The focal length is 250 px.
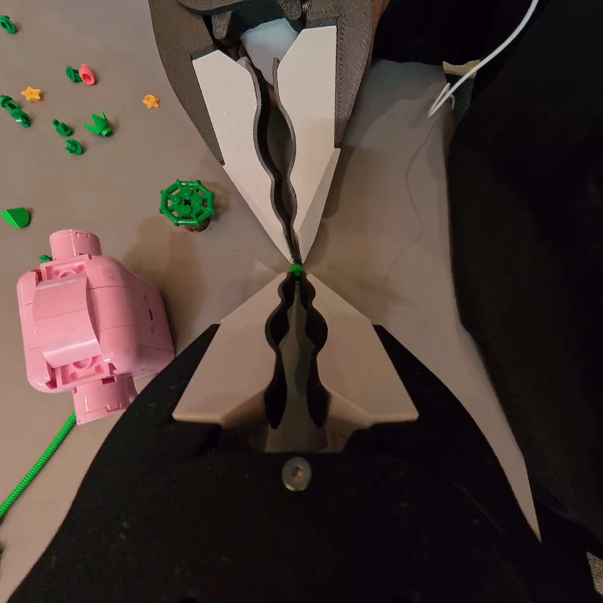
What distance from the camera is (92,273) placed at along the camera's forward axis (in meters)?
0.09

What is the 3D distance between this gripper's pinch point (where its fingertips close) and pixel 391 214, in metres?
0.09

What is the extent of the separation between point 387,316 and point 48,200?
0.698 feet

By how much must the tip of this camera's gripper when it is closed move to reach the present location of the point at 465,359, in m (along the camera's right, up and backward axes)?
(0.106, -0.052, -0.011)

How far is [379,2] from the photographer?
0.394 ft

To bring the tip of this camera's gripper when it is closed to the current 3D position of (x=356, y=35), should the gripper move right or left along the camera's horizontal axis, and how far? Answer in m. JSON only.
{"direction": "right", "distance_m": 0.021}

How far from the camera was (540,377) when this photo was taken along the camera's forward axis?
5.57 inches

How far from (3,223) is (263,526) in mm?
201

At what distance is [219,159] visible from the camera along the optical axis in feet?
0.41

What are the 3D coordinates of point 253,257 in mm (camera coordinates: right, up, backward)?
(-30, 28, -158)

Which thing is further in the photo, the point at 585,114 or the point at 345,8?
the point at 585,114

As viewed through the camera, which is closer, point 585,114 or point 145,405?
point 145,405

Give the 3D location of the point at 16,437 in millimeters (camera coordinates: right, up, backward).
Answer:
(-132, -63, -117)

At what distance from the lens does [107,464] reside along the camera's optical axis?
0.06m

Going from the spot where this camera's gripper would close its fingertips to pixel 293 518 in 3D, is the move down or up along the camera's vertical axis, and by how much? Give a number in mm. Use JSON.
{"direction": "down", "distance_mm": 52}

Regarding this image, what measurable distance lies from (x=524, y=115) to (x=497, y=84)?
0.03m

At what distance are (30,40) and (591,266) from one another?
0.36 metres

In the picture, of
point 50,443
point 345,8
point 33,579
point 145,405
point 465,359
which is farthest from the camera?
point 465,359

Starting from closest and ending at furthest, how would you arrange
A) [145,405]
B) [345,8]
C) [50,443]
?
[145,405] < [345,8] < [50,443]

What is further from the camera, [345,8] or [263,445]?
[263,445]

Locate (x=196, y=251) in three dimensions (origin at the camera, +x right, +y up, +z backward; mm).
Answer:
(-64, 30, -153)

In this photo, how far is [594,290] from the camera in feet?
0.41

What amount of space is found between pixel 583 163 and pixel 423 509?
0.567 ft

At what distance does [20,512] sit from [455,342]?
240mm

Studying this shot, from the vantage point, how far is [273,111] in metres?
0.19

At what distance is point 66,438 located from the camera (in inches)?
4.73

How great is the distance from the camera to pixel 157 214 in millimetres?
155
